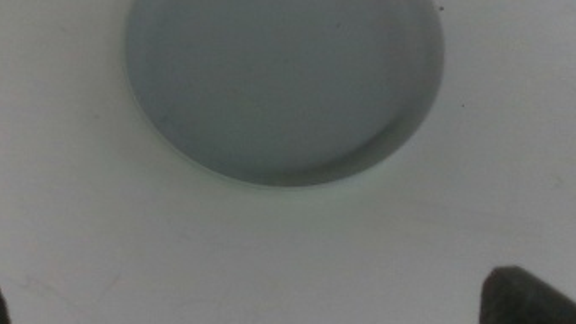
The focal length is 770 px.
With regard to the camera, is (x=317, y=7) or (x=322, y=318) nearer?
(x=322, y=318)

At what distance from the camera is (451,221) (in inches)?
17.26

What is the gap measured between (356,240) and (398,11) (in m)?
0.159

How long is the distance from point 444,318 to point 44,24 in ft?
0.977

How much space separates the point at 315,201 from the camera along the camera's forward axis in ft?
1.438

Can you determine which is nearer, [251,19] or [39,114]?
[39,114]

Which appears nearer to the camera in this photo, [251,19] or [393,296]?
[393,296]

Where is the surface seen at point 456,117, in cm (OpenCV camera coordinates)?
(10.0, -2.6, 46.7)

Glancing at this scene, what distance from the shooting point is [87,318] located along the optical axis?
400mm

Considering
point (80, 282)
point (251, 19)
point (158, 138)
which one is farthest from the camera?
point (251, 19)

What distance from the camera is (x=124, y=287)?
0.409 metres

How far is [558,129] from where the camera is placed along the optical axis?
467 mm

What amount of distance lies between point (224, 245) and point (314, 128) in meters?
0.088

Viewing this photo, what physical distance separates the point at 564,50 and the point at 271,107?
0.189 m

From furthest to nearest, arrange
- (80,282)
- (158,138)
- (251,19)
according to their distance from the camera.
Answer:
1. (251,19)
2. (158,138)
3. (80,282)

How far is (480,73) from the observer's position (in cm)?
48.2

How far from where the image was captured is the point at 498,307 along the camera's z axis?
11.4 centimetres

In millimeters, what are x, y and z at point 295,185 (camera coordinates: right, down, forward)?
(4, 13, 432)

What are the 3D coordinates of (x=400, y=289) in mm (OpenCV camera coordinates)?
(60, 68, 420)

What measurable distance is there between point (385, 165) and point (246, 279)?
10.5cm

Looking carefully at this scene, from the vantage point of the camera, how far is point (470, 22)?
0.501 metres

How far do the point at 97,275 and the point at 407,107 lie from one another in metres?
0.204

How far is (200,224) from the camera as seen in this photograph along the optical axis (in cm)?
42.7
